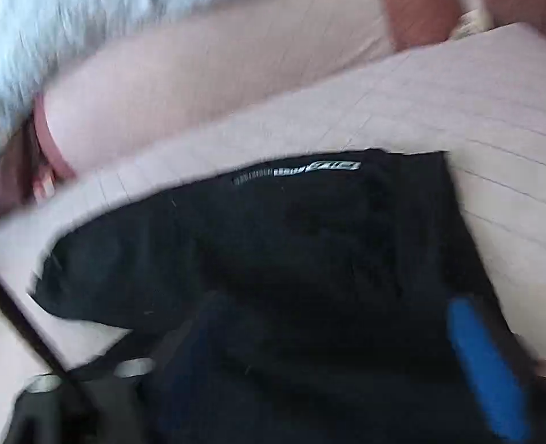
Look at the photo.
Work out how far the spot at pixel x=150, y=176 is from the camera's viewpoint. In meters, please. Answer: Maybe 0.49 m.
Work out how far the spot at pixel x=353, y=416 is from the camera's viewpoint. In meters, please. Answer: Maybe 0.18 m.
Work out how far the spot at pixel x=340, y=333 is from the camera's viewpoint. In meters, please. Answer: Maybe 0.21 m.
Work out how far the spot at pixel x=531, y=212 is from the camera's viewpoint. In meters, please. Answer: Maybe 0.21 m.
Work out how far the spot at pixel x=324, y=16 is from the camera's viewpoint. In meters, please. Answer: Maybe 0.40 m.
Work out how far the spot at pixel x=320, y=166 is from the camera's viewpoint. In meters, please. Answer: Maybe 0.31 m.
